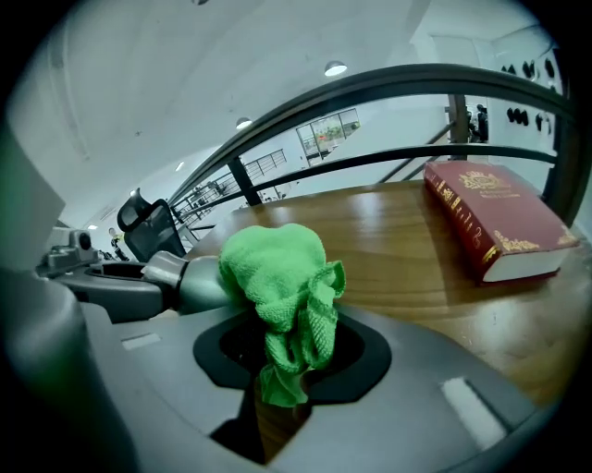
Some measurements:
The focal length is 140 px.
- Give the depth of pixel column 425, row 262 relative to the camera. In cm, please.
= 12.9
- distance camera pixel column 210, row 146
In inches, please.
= 148.2
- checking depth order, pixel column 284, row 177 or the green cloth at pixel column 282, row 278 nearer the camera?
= green cloth at pixel column 282, row 278
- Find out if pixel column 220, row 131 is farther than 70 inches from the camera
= Yep.
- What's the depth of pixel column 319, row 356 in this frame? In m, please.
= 0.062
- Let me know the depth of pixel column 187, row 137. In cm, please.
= 291.6
